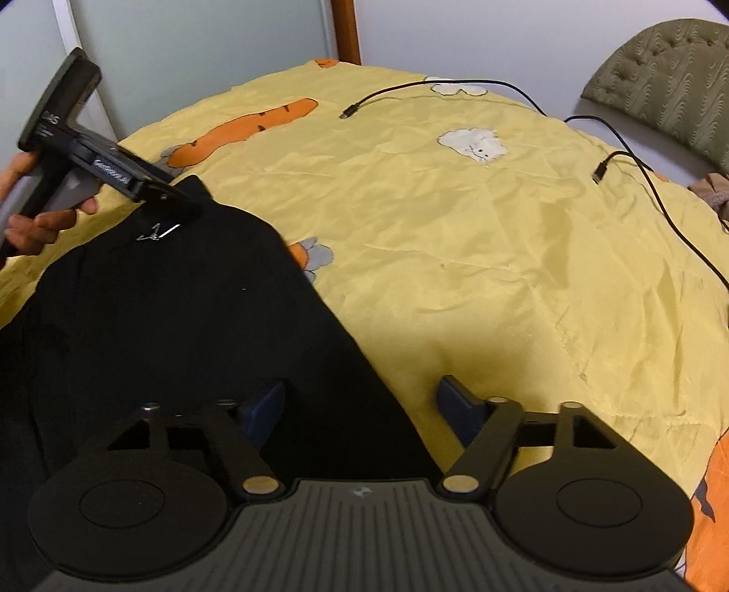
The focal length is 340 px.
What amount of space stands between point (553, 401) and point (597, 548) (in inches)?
4.47

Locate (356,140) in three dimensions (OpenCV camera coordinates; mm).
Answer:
(-11, -164, 304)

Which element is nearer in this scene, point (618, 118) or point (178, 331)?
point (178, 331)

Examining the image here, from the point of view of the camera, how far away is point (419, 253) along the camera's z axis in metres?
0.202

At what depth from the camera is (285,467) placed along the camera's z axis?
0.398 ft

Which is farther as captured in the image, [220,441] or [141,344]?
[141,344]

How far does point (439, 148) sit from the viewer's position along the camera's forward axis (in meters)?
0.279

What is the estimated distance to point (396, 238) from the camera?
8.36 inches

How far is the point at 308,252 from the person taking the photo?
21.4cm

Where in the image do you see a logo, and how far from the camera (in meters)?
(156, 231), 0.230 meters

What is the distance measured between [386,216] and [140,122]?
3.035ft

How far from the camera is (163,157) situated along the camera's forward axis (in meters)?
0.345

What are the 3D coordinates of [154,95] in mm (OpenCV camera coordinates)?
(-590, -591, 669)

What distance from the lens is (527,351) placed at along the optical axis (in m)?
0.154

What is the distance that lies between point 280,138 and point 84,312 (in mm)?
263

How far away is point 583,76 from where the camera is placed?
496 mm

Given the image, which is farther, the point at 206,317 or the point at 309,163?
the point at 309,163

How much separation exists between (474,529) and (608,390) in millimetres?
136
